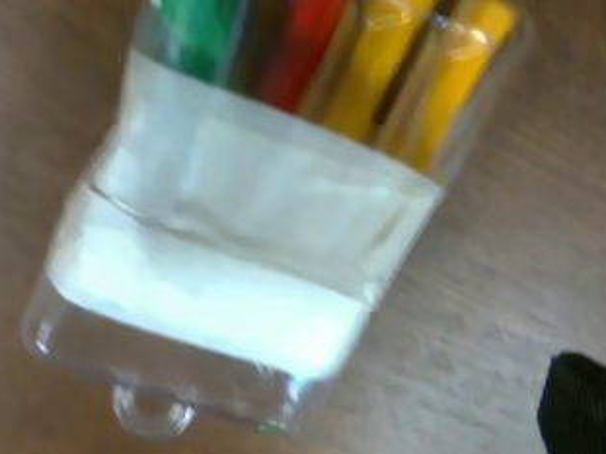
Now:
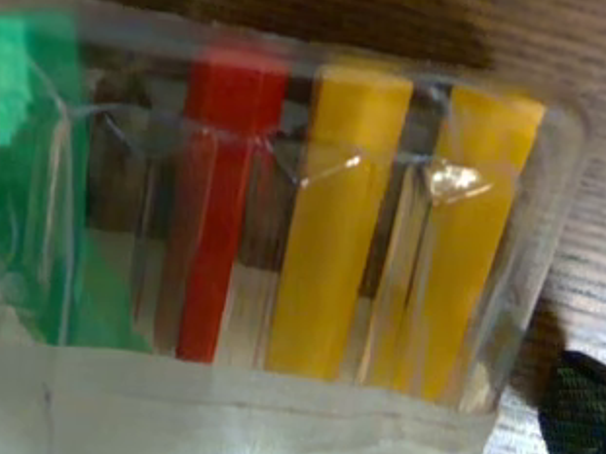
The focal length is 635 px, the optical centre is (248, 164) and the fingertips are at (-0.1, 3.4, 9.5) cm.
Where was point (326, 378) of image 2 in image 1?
[357, 142]
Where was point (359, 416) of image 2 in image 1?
[371, 168]
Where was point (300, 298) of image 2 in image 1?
[351, 89]
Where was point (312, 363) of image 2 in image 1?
[350, 130]
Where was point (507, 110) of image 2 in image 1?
[499, 4]
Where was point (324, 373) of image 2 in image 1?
[356, 138]
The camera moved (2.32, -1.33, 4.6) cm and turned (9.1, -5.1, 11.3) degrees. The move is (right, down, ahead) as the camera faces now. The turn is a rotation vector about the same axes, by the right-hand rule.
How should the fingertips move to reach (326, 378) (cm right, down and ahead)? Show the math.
In image 1: (357, 142)
Lens distortion: small
With the camera's turn undone = (357, 142) rotated by (-9.1, 5.1, -11.3) degrees = (420, 216)
Disparity in y = 216 - 378 = -162 px
Pixels from centre = 216 - 164 = 52 px
Depth = (focal length · move down - pixels from centre · move ahead) / disparity = (635 · (-1.33) - 52 · 4.6) / (-162) = (-844.55 - 239.2) / (-162) = -1083.75 / (-162) = 6.7 cm
Right of the camera = (x - centre x) · depth / focal length = (326 - 248) · 6.7 / 635 = 0.8 cm
Down from the camera = (y - centre y) · depth / focal length = (378 - 164) · 6.7 / 635 = 2.3 cm
Offset = (right, down, depth) - fingertips = (0.8, 2.3, 6.7) - (-0.1, 3.4, 9.5) = (0.9, -1.1, -2.8) cm
Would closing now pinch that exact spot? no
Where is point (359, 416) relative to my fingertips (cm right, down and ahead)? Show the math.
In image 1: (371, 168)
Lens distortion: small
With the camera's turn undone = (371, 168) rotated by (-9.1, 5.1, -11.3) degrees = (441, 240)
Disparity in y = 240 - 416 = -176 px
Pixels from centre = 240 - 164 = 76 px
Depth = (focal length · move down - pixels from centre · move ahead) / disparity = (635 · (-1.33) - 76 · 4.6) / (-176) = (-844.55 - 349.6) / (-176) = -1194.15 / (-176) = 6.8 cm
Right of the camera = (x - centre x) · depth / focal length = (359 - 248) · 6.8 / 635 = 1.2 cm
Down from the camera = (y - centre y) · depth / focal length = (416 - 164) · 6.8 / 635 = 2.7 cm
Offset = (right, down, depth) - fingertips = (1.2, 2.7, 6.8) - (-0.1, 3.4, 9.5) = (1.3, -0.7, -2.7) cm
Would closing now pinch that exact spot? maybe
